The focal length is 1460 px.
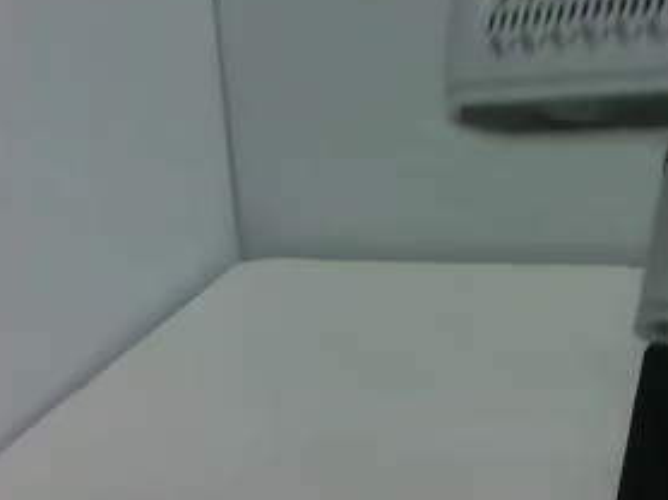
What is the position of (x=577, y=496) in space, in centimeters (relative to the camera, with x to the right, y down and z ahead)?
(10.6, 10.8, 64.0)

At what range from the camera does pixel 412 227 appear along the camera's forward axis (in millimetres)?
971

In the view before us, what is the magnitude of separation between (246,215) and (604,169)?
248mm

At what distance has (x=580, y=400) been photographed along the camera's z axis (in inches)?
29.08

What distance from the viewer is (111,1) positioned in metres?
0.83

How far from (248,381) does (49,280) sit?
119 mm

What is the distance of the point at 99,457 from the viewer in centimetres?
71.4

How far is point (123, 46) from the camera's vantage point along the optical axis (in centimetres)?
84.3

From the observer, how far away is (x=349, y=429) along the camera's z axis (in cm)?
72.4

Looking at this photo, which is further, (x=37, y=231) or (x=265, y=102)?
(x=265, y=102)

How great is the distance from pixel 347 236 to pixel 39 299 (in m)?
0.28

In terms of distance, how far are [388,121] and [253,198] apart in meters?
0.11

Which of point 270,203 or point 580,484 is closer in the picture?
point 580,484

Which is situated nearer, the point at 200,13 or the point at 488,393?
the point at 488,393

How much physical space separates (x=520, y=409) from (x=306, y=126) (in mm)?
312

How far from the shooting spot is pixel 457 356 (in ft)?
2.64

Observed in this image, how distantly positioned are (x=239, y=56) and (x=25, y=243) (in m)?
0.27

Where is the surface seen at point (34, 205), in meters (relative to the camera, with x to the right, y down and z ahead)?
(-0.153, -0.023, 0.756)

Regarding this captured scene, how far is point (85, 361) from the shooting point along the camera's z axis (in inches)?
31.91

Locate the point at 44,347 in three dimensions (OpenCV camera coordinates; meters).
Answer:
(-0.150, 0.050, 0.768)

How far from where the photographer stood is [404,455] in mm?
693

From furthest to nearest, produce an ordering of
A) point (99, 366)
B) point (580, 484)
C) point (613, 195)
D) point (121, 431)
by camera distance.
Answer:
point (613, 195)
point (99, 366)
point (121, 431)
point (580, 484)

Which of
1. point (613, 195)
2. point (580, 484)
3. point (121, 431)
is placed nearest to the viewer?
point (580, 484)
